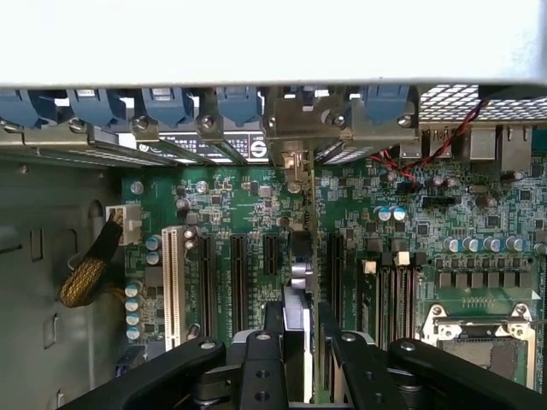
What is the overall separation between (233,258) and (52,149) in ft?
0.410

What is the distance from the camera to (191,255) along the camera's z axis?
8.48 inches

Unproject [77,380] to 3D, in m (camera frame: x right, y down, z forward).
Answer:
(-0.105, 0.092, 0.179)

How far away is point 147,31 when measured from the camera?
0.197 feet

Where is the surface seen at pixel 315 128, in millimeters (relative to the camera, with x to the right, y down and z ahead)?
(13, -25, 104)

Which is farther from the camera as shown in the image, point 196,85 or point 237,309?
point 237,309

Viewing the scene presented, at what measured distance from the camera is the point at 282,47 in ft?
0.200

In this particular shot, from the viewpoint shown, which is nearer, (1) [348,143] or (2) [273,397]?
(2) [273,397]

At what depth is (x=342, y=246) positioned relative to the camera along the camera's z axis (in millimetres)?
213

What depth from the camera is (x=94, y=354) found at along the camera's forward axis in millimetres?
194

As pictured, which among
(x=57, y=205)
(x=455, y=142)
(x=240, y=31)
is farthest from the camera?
(x=455, y=142)

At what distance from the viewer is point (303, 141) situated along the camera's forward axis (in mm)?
110

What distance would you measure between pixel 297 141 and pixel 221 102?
0.030 meters

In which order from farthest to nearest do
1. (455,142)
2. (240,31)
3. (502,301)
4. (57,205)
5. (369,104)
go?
(502,301) → (455,142) → (57,205) → (369,104) → (240,31)

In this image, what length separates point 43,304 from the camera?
0.503 ft

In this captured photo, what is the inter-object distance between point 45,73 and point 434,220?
21.5 centimetres

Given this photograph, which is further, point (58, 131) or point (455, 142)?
point (455, 142)

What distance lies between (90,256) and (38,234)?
0.025 meters

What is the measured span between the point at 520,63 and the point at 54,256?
0.617 ft

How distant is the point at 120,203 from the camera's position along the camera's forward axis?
0.227 meters

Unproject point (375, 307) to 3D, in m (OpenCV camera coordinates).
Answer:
(0.067, 0.064, 0.217)

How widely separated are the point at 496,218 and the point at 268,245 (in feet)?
0.485

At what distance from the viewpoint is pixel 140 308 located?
216 mm
